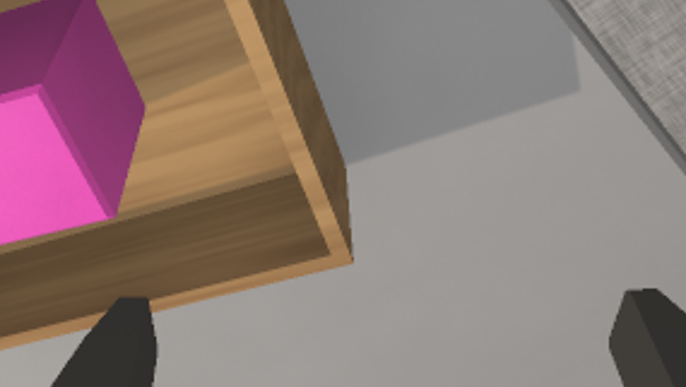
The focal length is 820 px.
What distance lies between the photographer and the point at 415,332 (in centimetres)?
26.5

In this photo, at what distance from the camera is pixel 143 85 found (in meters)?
0.20

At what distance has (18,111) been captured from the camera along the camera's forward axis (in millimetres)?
151

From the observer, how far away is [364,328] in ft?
0.86

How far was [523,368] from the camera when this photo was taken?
0.28m

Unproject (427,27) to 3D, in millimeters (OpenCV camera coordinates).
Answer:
(20, -40, 199)

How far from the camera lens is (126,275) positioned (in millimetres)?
207

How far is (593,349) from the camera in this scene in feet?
0.90

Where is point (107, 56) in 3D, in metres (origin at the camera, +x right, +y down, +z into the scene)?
(-0.054, -0.031, 0.185)

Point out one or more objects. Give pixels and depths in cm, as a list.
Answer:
- tray [169,37]: 19.4 cm

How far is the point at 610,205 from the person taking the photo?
0.773 feet
